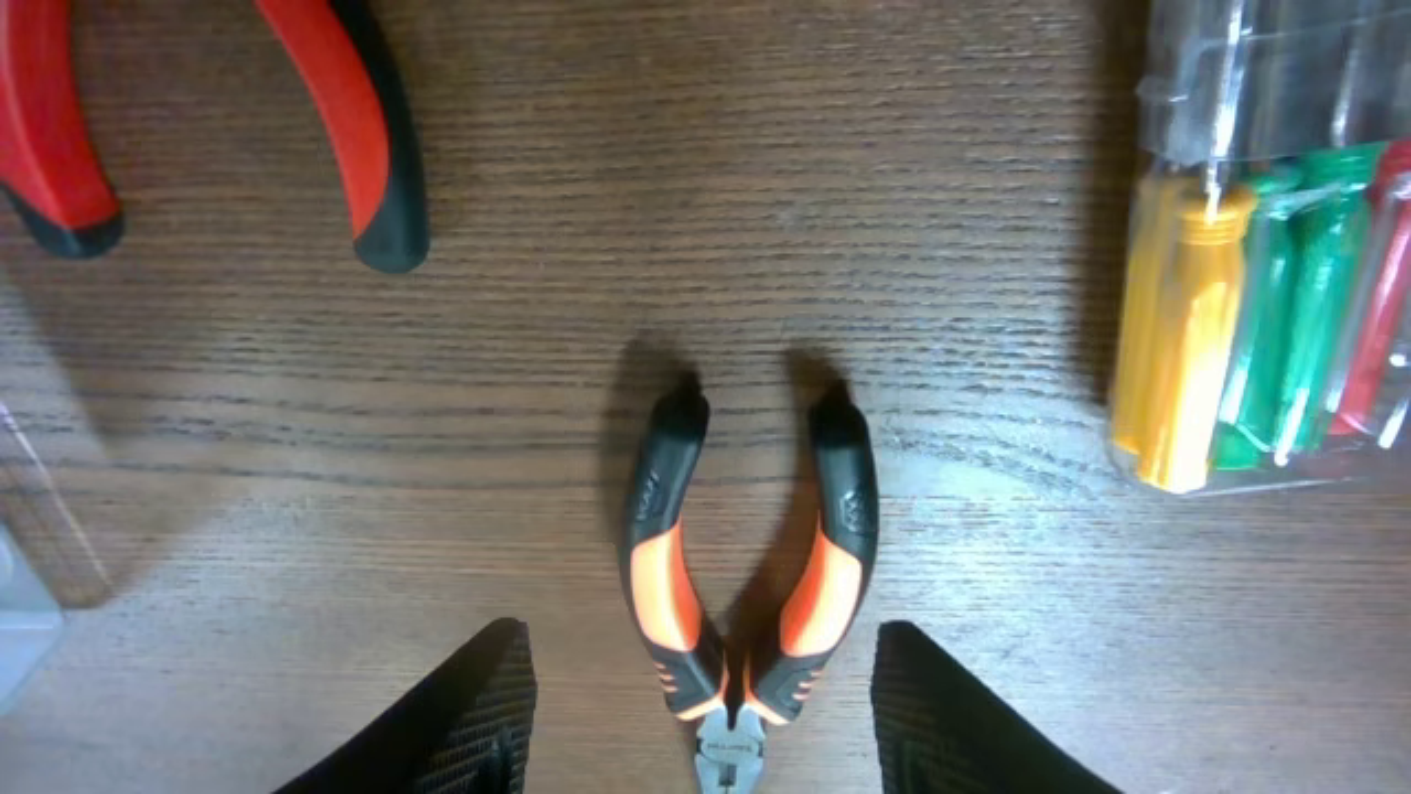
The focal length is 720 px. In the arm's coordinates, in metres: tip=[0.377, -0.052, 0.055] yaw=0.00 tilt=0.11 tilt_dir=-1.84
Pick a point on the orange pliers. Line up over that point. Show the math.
Orange pliers: pixel (790, 651)
Going straight down, the gripper lands at: (709, 421)
Gap right in the image ≈ 0.020 m
Gap up in the image ≈ -0.056 m
Image right, in the arm's axes = (cos(yaw), sin(yaw)) = (cos(0.00), sin(0.00)) = (1.000, 0.000)
Image up, in the arm's axes = (-sin(yaw), cos(yaw)) = (0.000, 1.000)
Move = gap right · image right + gap up · image up = 0.020 · (1.000, 0.000) + (-0.056) · (0.000, 1.000) = (0.020, -0.056) m
New position = tip + move = (0.377, -0.052) + (0.020, -0.056) = (0.397, -0.108) m
Distance to move = √(0.020² + (-0.056)²) = 0.059 m
Lined up already (within 0.02 m)? 0.059 ≥ 0.02, so no
